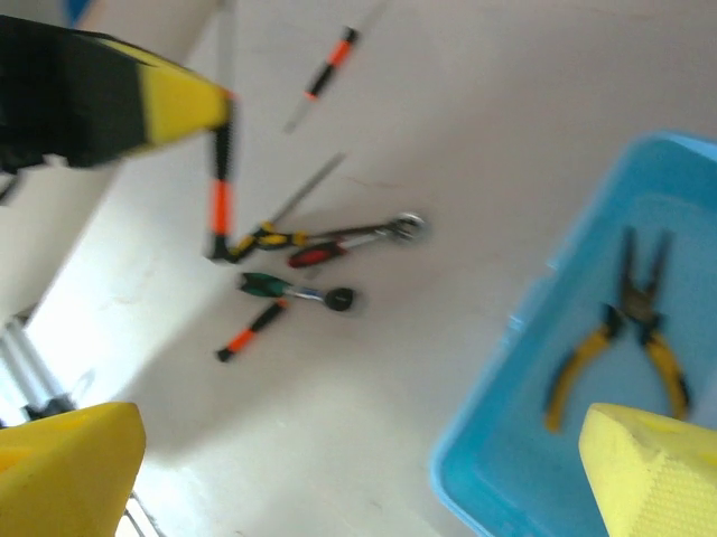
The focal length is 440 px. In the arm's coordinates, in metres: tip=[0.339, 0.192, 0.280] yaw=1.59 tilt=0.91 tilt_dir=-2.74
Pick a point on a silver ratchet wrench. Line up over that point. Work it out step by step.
Silver ratchet wrench: at (374, 235)
Going straight down, the gripper lands at: (520, 429)
Gap right in the image ≈ -0.109 m
Gap up in the image ≈ 0.172 m
Image right, in the arm's axes = (cos(yaw), sin(yaw)) = (cos(1.59), sin(1.59)) = (-0.019, 1.000)
Image up, in the arm's axes = (-sin(yaw), cos(yaw)) = (-1.000, -0.019)
Move = gap right × image right + gap up × image up = -0.109 × (-0.019, 1.000) + 0.172 × (-1.000, -0.019) = (-0.170, -0.112) m
Target = tip + move = (0.339, 0.192) + (-0.170, -0.112) = (0.169, 0.080) m
Length of the move = √((-0.170)² + (-0.112)²) = 0.204 m
Lined up before the move (within 0.02 m)? 0.204 ≥ 0.02, so no
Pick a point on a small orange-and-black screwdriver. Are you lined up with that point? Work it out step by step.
Small orange-and-black screwdriver: at (252, 331)
Going straight down, the gripper lands at: (520, 429)
Gap right in the image ≈ -0.247 m
Gap up in the image ≈ 0.094 m
Image right, in the arm's axes = (cos(yaw), sin(yaw)) = (cos(1.59), sin(1.59)) = (-0.019, 1.000)
Image up, in the arm's axes = (-sin(yaw), cos(yaw)) = (-1.000, -0.019)
Move = gap right × image right + gap up × image up = -0.247 × (-0.019, 1.000) + 0.094 × (-1.000, -0.019) = (-0.089, -0.249) m
Target = tip + move = (0.339, 0.192) + (-0.089, -0.249) = (0.250, -0.057) m
Length of the move = √((-0.089)² + (-0.249)²) = 0.264 m
Lined up (within 0.02 m)? 0.264 ≥ 0.02, so no
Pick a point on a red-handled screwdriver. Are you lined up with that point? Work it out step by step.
Red-handled screwdriver: at (315, 255)
Going straight down, the gripper lands at: (520, 429)
Gap right in the image ≈ -0.172 m
Gap up in the image ≈ 0.162 m
Image right, in the arm's axes = (cos(yaw), sin(yaw)) = (cos(1.59), sin(1.59)) = (-0.019, 1.000)
Image up, in the arm's axes = (-sin(yaw), cos(yaw)) = (-1.000, -0.019)
Move = gap right × image right + gap up × image up = -0.172 × (-0.019, 1.000) + 0.162 × (-1.000, -0.019) = (-0.159, -0.175) m
Target = tip + move = (0.339, 0.192) + (-0.159, -0.175) = (0.180, 0.017) m
Length of the move = √((-0.159)² + (-0.175)²) = 0.236 m
Lined up (within 0.02 m)? 0.236 ≥ 0.02, so no
